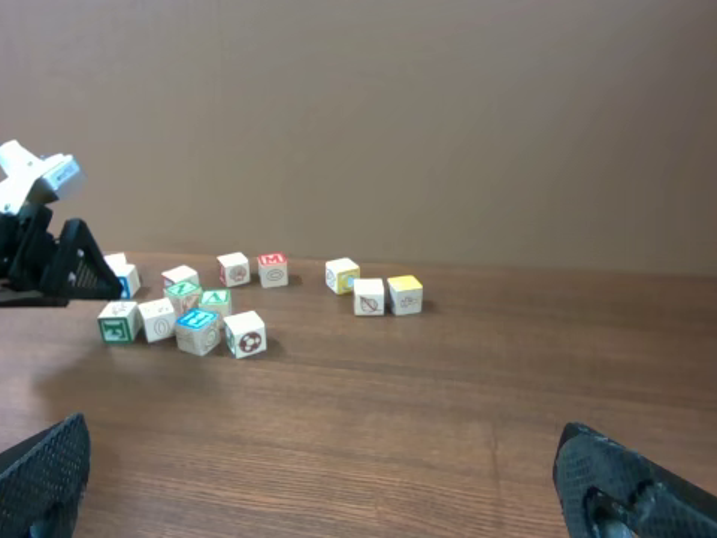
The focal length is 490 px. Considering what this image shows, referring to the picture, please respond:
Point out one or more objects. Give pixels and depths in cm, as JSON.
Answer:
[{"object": "cubes", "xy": [200, 323], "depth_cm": 43.7}]

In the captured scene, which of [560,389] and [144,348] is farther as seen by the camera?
[144,348]

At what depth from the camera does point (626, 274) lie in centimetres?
61.5

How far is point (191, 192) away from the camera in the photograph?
625 millimetres

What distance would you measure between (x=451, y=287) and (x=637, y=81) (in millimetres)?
293

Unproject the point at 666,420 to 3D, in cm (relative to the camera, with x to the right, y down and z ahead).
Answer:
(23.2, 11.4, 38.1)

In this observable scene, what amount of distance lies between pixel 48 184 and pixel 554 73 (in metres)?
0.510

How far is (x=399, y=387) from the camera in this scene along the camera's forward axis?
1.335ft

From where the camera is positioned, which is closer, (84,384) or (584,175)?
(84,384)

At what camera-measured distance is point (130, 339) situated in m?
0.456

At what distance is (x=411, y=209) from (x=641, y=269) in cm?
29.2

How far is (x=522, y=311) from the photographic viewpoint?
0.526 m

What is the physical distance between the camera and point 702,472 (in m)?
0.336

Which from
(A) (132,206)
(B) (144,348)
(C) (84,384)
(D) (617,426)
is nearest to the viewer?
(D) (617,426)

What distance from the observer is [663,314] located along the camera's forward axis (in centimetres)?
52.5

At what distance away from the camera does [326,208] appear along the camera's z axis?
2.031 ft

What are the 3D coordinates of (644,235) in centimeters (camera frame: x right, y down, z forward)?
(34.0, -4.0, 60.2)

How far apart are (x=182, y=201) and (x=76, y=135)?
0.524 ft
